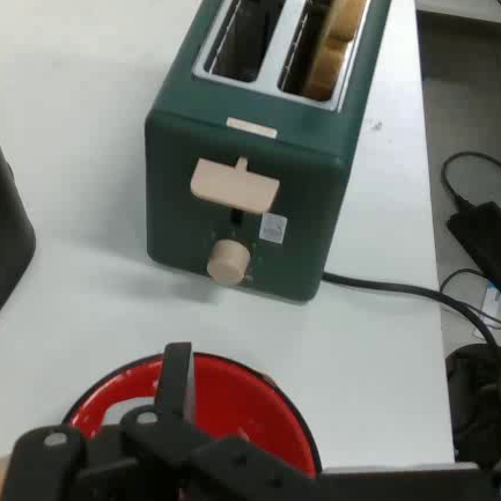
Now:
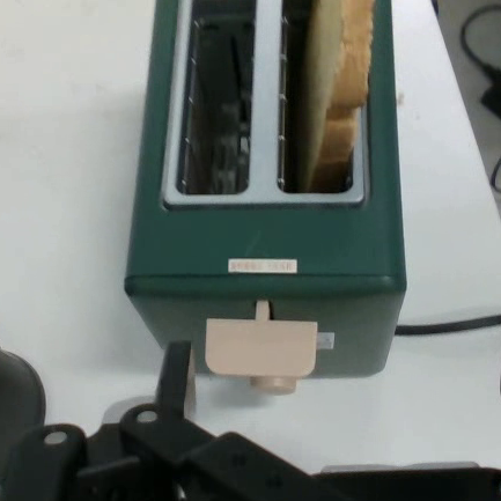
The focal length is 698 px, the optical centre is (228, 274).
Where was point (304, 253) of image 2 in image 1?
[284, 128]
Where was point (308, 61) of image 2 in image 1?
[320, 35]
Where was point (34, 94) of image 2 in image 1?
[92, 44]
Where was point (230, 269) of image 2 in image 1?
[228, 123]
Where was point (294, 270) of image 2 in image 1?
[273, 136]
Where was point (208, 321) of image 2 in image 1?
[200, 159]
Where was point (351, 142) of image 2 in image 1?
[337, 71]
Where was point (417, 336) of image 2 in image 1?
[344, 285]
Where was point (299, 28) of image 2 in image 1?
[318, 16]
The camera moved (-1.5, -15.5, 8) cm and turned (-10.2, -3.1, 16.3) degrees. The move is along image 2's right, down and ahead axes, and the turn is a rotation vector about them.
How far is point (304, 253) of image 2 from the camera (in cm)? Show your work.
Match in image 1: (284, 128)
Lens distortion: small
With the camera's turn undone = (284, 128) rotated by (10.2, 3.1, -16.3) degrees = (262, -24)
Parallax in y = -24 - 253 = -277 px
Pixels from centre = -24 - 274 = -298 px
Depth = (focal length · move down - pixels from centre · move ahead) / parallax = (698 · (-15.5) - (-298) · 8) / (-277) = (-10819 - (-2384)) / (-277) = -8435 / (-277) = 30.5 cm
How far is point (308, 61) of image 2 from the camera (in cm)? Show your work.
Match in image 1: (320, 35)
Lens distortion: small
With the camera's turn undone = (320, 35) rotated by (10.2, 3.1, -16.3) degrees = (272, -139)
Parallax in y = -139 - 61 = -200 px
Pixels from centre = -139 - 274 = -413 px
Depth = (focal length · move down - pixels from centre · move ahead) / parallax = (698 · (-15.5) - (-413) · 8) / (-200) = (-10819 - (-3304)) / (-200) = -7515 / (-200) = 37.6 cm
